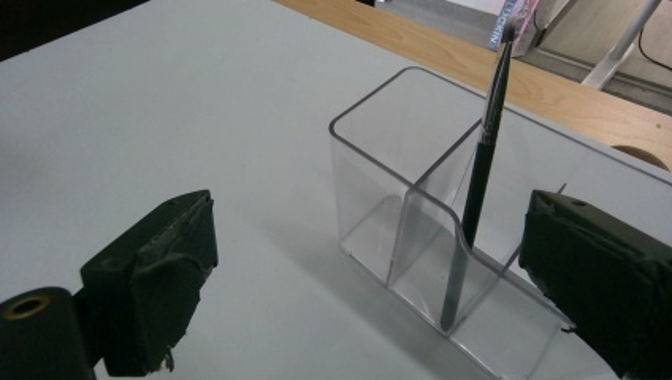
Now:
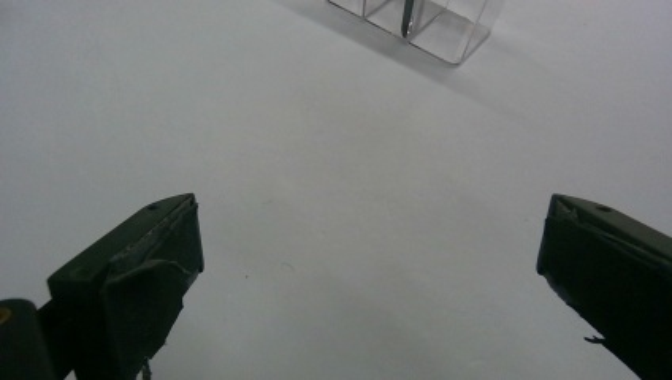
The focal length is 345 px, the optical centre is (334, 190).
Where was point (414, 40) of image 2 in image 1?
[459, 332]
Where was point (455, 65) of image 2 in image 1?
out of view
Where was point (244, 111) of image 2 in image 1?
out of view
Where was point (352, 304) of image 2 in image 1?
out of view
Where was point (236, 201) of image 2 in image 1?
out of view
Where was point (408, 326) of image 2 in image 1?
out of view
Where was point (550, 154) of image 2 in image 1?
out of view
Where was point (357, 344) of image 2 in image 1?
out of view
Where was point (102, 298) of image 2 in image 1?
on the gripper
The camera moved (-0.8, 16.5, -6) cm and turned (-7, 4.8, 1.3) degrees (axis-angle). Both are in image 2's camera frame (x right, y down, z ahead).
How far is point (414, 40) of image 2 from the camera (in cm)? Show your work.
In image 1: (459, 332)
Lens distortion: small
Without the rotation = (459, 332) rotated by (7, -4.8, -1.3) degrees = (425, 280)
Parallax in y = 280 - 40 = 240 px
Pixels from centre = 280 - 190 = 90 px
Depth = (focal length * move down - pixels from centre * move ahead) / parallax = (345 * 16.5 - 90 * (-6)) / 240 = (5692.5 - (-540)) / 240 = 6232.5 / 240 = 26.0 cm
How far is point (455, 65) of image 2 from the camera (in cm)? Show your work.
In image 1: out of view, so can't triangulate
Depth ~ 24.9 cm
